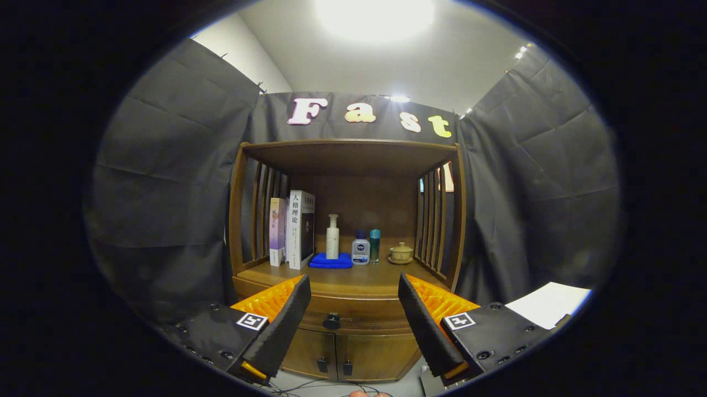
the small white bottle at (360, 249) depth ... 58.1 centimetres
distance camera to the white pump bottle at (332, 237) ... 61.0 centimetres
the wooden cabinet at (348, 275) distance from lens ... 47.7 centimetres
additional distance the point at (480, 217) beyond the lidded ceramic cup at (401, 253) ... 38.2 centimetres
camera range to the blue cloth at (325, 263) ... 53.7 centimetres
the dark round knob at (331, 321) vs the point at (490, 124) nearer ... the dark round knob at (331, 321)
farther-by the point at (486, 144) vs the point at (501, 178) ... 15.0 centimetres
